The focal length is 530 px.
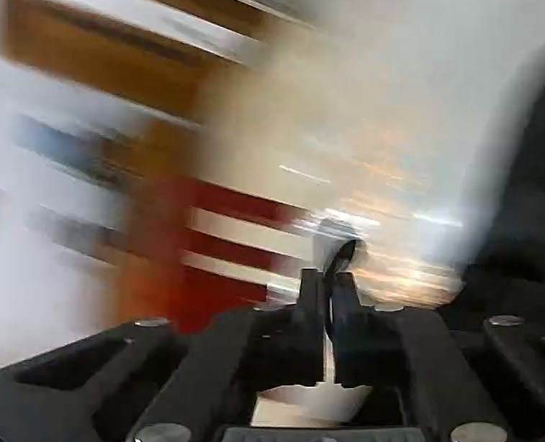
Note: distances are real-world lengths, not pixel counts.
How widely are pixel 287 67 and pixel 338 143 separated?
246.6 cm

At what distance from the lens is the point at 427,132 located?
0.348m

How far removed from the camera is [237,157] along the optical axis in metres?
3.237

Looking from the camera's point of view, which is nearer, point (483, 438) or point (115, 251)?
point (483, 438)

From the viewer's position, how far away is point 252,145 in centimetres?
305.8

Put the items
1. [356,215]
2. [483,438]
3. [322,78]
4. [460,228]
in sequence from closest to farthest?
[483,438], [460,228], [356,215], [322,78]

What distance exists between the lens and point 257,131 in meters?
3.043

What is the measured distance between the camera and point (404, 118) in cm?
37.7

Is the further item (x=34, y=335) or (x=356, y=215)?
(x=34, y=335)

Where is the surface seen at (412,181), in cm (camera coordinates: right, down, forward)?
(9.3, -2.6, 35.0)

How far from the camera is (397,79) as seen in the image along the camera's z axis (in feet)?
1.303

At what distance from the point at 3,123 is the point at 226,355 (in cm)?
429.7

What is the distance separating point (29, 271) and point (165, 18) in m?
2.012

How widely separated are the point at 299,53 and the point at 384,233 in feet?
8.178

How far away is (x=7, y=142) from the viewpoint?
374.8 cm

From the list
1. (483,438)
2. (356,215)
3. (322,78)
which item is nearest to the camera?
(483,438)

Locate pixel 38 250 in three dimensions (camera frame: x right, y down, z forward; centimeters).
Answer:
(-170.3, 25.2, 366.4)

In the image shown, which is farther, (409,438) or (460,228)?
(460,228)

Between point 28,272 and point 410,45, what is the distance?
3.758 meters

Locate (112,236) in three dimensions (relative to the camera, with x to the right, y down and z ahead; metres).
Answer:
(-1.145, 0.131, 3.749)

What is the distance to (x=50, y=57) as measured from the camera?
352.8cm

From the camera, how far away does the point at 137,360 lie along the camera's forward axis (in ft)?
0.258

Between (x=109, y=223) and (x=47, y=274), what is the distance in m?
0.608
